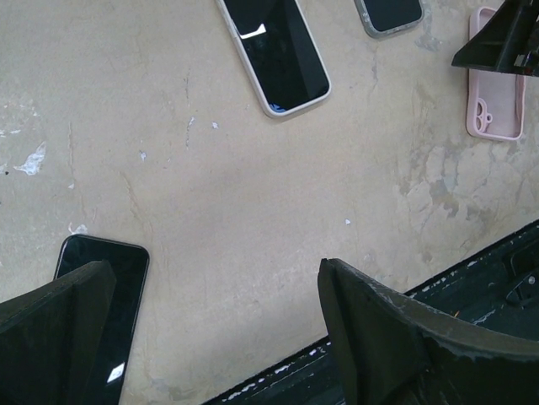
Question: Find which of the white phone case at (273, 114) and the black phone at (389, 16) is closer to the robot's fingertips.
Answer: The white phone case is the nearer one.

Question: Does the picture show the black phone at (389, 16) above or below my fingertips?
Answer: In the picture, the black phone at (389, 16) is above the fingertips.

